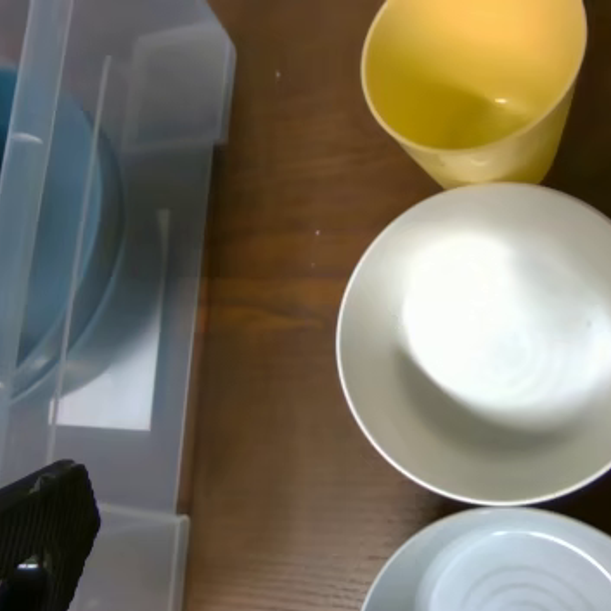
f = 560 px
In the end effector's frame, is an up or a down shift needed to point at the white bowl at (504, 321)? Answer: down
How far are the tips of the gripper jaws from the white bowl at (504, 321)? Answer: about 169 millimeters
